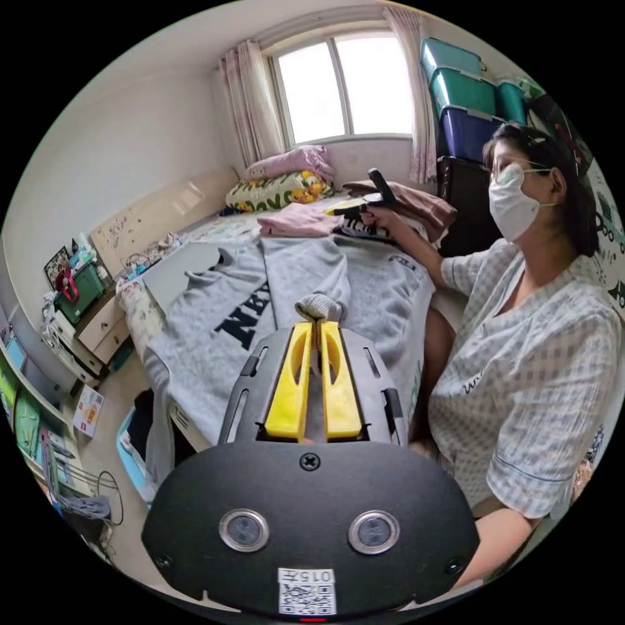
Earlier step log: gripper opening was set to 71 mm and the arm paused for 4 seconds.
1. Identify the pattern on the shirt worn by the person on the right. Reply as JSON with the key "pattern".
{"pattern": "checked"}
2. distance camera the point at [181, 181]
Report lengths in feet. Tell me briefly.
Its depth is about 5.7 feet.
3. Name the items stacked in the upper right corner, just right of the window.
They are stacked plastic storage bins.
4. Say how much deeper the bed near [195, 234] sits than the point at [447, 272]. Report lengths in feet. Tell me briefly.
Roughly 3.8 feet farther from the camera.
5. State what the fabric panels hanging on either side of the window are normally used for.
Blocking light and giving privacy
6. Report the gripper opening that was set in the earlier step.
The gripper opening was set to 71 mm.
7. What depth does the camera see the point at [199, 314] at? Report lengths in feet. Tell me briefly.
I'd estimate 1.8 feet.
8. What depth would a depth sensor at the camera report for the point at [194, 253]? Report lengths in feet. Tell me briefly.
The depth is 3.7 feet.
